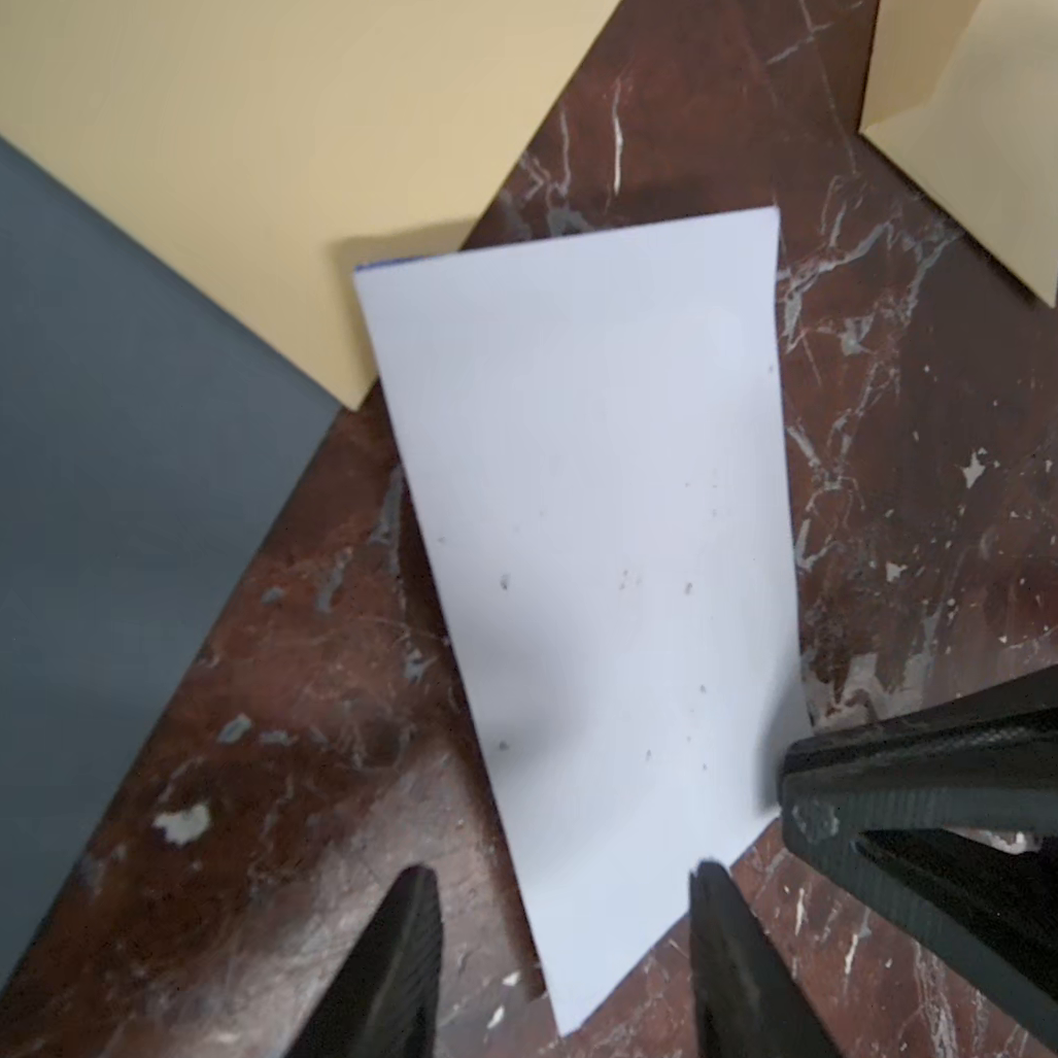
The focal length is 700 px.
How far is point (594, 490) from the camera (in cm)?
12.7
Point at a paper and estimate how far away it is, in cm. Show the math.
Position in the image: (576, 361)
Opposite edges: (565, 238), (676, 920)
Span in the image = √((676 - 565)² + (920 - 238)²) = 691 px
Actual span ≈ 12.8 cm
Distance = focal length × actual span / span in the image = 700 × 12.8 / 691 = 13.0 cm
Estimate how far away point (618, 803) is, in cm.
13.3
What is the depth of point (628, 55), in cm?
13.5
